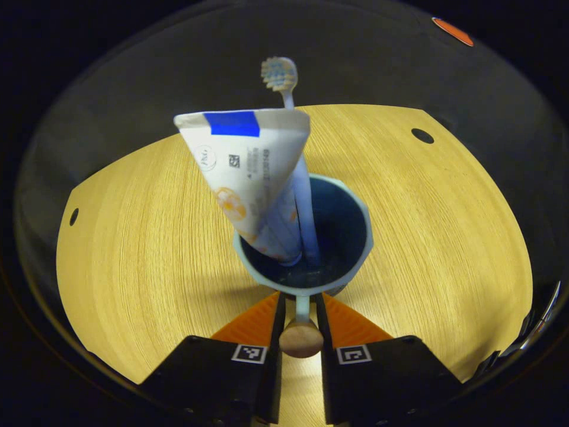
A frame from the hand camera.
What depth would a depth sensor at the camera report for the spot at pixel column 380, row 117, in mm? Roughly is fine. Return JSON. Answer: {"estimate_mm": 301}
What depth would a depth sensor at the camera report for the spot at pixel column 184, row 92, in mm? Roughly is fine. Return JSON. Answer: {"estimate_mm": 205}
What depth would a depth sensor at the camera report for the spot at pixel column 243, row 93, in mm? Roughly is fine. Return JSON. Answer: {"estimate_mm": 240}
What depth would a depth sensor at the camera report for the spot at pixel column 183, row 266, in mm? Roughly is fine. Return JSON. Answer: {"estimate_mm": 206}
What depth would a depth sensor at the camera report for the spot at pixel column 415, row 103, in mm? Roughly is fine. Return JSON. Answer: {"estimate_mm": 274}
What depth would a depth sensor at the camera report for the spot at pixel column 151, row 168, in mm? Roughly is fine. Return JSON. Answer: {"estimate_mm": 279}
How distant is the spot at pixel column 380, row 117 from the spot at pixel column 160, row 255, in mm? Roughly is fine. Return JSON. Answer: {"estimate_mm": 466}
